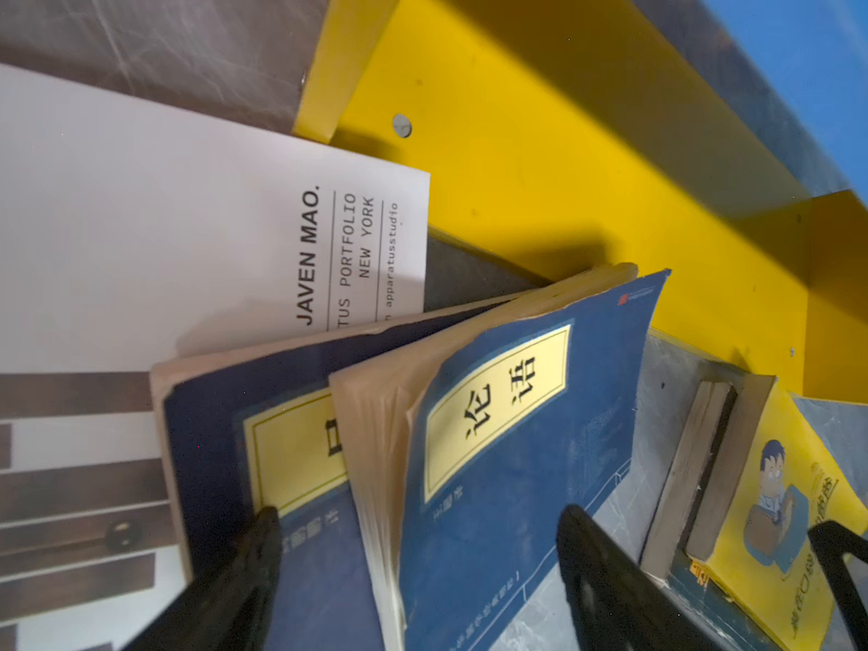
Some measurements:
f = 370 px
- sideways offset of the yellow label @ <502, 410> from fingertips (cm; positive means left): -3.2
- the white book @ <110, 226> horizontal offset from tool tip (cm; positive means left): +8.4
- the white book @ <110, 226> along-axis distance ahead of gripper (cm): 3.9
- the white book @ <110, 226> vertical alignment error from the gripper's centerline, hand camera (cm; positive means up): +6.4
- the yellow label @ <502, 410> ahead of fingertips along the gripper's pointing direction (cm): 5.0
